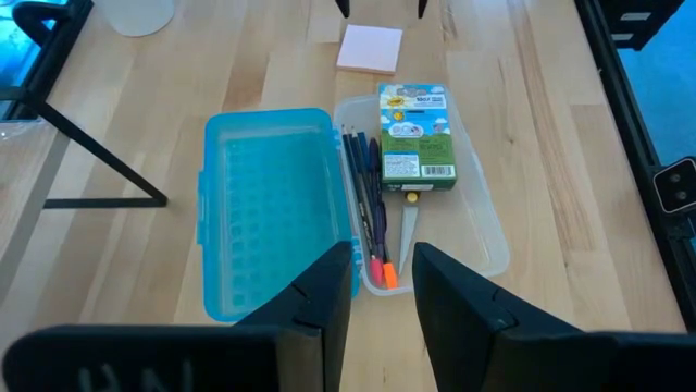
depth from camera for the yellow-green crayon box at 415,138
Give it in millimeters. 358 mm
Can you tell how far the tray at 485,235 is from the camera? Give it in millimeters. 353 mm
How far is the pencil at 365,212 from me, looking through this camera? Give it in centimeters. 35.9 cm
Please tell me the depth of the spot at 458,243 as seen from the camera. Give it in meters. 0.352 m
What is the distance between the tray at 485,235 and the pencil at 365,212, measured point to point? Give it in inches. 4.8 in
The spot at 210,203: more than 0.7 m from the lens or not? no
